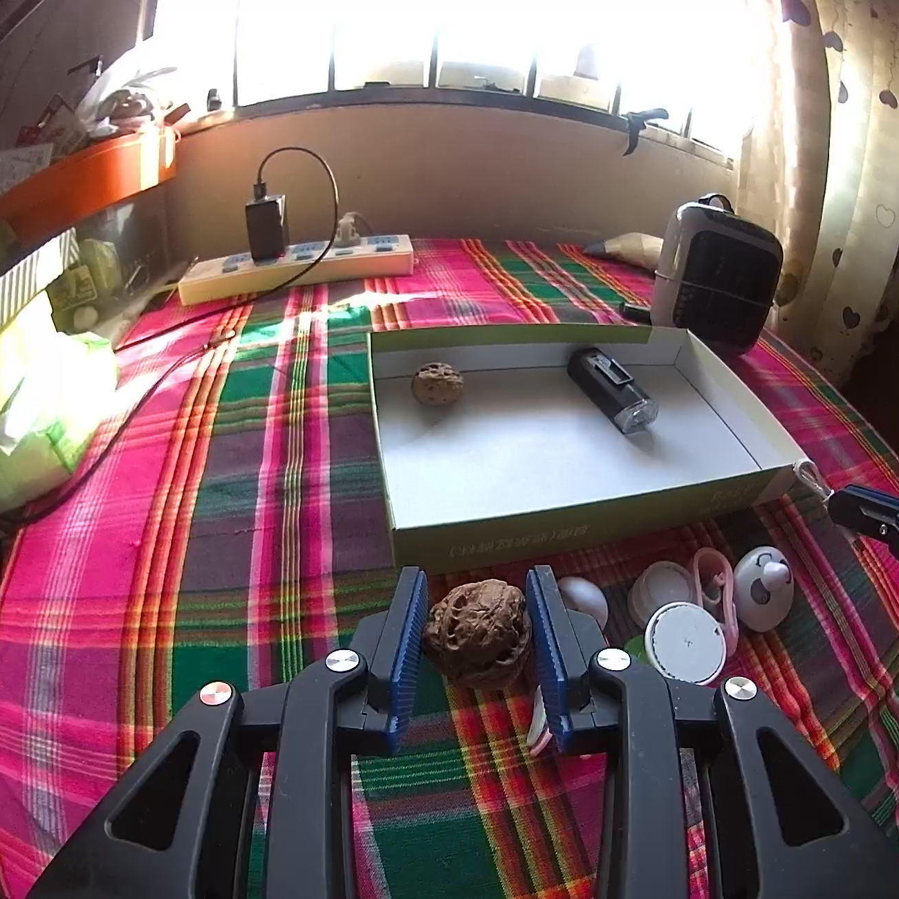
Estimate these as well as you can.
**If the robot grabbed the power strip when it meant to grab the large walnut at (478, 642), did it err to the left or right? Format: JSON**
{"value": "left"}

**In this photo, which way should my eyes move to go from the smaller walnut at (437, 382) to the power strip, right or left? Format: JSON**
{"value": "left"}

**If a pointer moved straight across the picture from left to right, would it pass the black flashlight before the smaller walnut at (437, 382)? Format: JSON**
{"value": "no"}

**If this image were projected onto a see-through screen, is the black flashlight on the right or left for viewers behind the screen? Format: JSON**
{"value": "left"}

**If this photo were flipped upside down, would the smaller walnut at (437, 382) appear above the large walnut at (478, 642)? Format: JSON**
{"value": "no"}

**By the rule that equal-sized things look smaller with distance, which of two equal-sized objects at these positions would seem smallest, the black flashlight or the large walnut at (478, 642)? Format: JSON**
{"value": "the black flashlight"}

